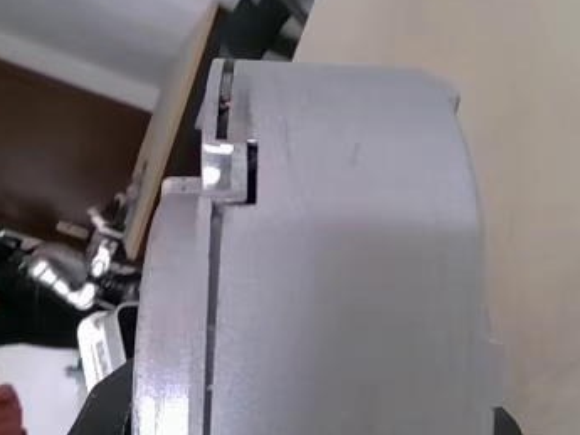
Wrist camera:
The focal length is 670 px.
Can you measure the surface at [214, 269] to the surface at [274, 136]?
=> 1.7 cm
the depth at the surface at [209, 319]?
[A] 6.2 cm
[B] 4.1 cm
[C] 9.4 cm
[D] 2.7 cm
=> [A] 6.2 cm
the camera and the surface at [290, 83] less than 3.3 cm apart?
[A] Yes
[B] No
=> [B] No
